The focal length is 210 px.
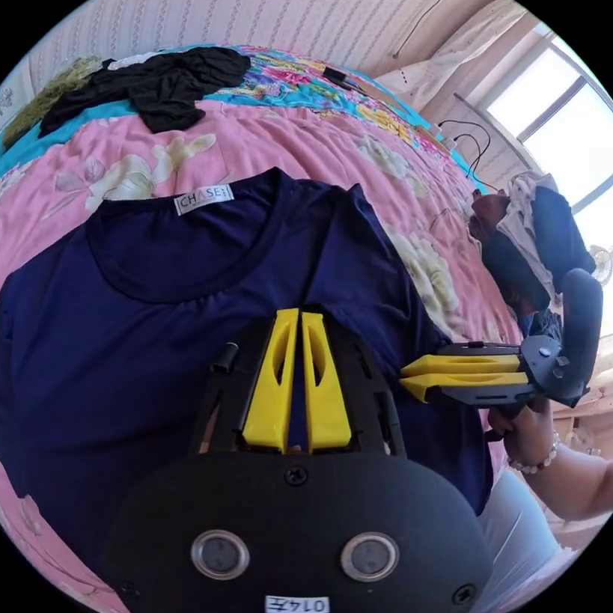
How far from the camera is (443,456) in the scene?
17.2 cm

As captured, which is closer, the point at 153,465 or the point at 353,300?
the point at 153,465

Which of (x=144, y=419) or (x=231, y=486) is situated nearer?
(x=231, y=486)

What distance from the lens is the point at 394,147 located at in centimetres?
38.4

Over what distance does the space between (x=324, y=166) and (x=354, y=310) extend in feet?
0.677

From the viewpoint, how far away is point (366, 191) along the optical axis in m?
0.273

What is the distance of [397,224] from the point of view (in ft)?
0.906

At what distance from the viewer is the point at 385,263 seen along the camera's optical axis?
0.219 metres

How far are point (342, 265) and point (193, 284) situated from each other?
13.9 cm

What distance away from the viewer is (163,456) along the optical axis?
0.103 m

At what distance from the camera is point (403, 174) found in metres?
0.328

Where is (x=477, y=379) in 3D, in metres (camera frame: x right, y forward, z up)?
(0.141, 0.133, -0.059)

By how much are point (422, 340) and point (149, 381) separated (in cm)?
25.7

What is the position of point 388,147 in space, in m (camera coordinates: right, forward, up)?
(0.181, 0.366, 0.351)

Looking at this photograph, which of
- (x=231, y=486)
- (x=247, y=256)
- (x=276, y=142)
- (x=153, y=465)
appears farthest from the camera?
(x=276, y=142)

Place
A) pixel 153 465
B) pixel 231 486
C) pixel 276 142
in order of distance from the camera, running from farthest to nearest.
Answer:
pixel 276 142
pixel 153 465
pixel 231 486

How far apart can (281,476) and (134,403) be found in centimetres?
13.3

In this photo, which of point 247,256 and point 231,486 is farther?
point 247,256

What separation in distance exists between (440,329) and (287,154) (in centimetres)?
30.3

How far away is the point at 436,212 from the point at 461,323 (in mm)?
216

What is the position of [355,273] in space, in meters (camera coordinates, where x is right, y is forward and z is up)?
(0.050, 0.210, 0.034)

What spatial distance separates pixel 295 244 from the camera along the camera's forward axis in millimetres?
196

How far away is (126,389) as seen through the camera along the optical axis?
10.9 cm
